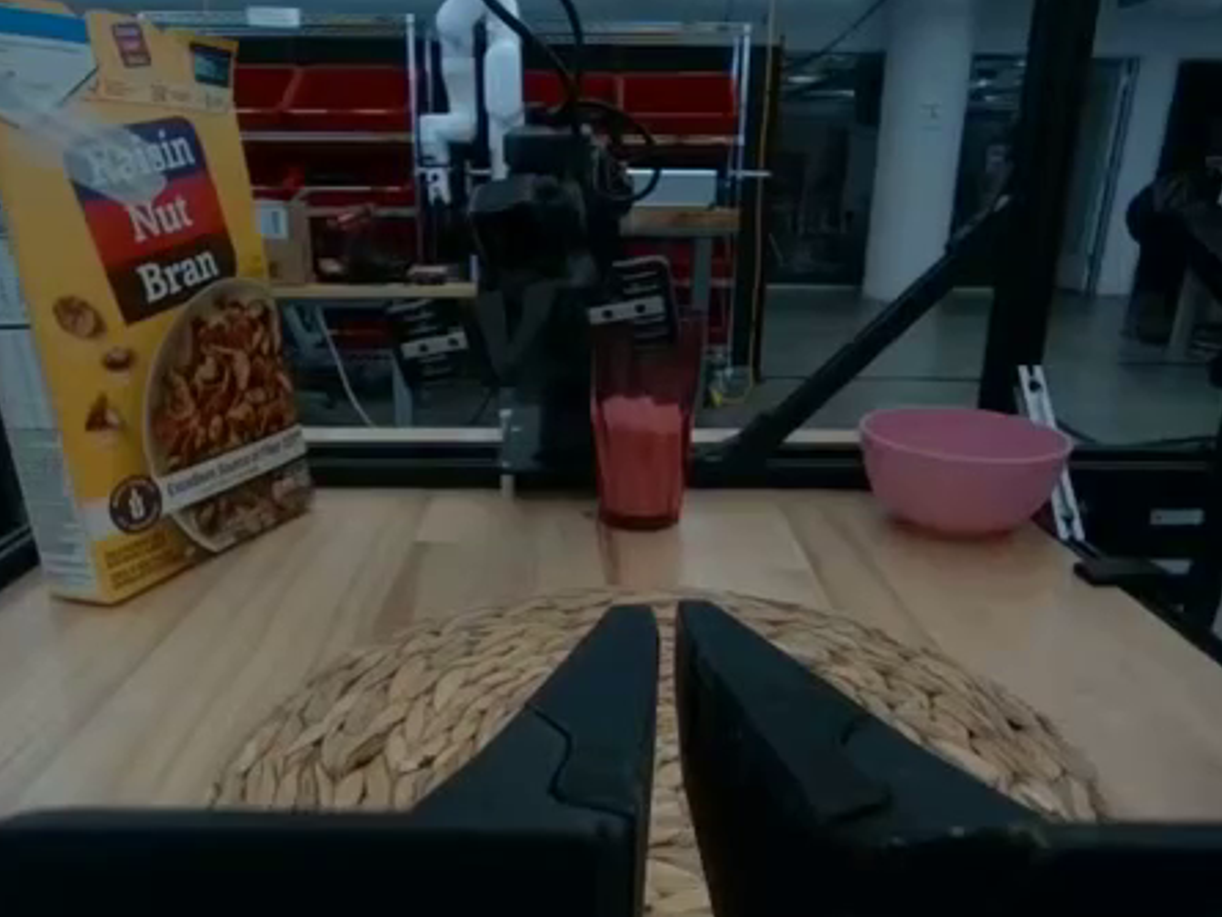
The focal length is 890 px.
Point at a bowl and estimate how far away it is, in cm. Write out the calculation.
Position in the image: (965, 462)
Endpoints: (869, 473), (1058, 473)
Span in the image = 1058 - 869 = 189 px
True span ≈ 13.1 cm
Depth = focal length × true span / span in the image = 890 × 13.1 / 189 = 61.7 cm
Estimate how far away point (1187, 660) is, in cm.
49.5
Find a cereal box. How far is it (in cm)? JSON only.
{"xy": [75, 102], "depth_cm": 49.0}
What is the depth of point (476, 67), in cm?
257.8
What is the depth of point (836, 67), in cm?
517.5
